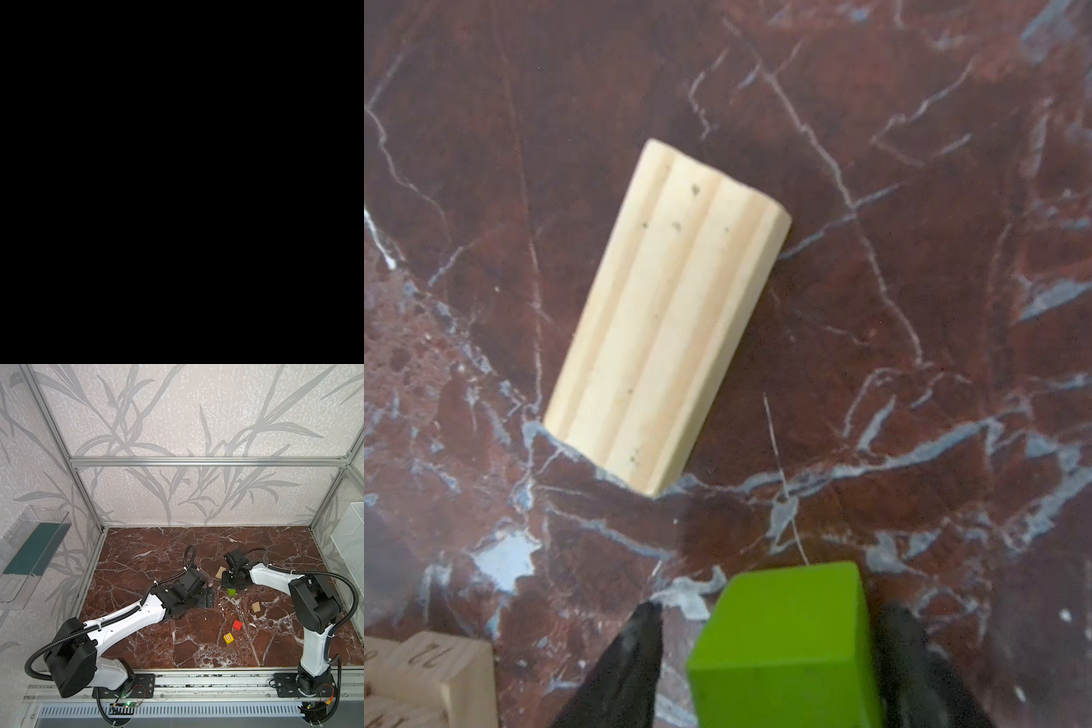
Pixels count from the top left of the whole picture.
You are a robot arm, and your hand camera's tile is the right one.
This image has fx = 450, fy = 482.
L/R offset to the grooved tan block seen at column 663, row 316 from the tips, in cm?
Left: 1.8 cm.
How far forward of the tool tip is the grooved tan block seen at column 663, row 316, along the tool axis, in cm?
2.1 cm.
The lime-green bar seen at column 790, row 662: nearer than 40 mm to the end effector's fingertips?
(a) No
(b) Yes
b
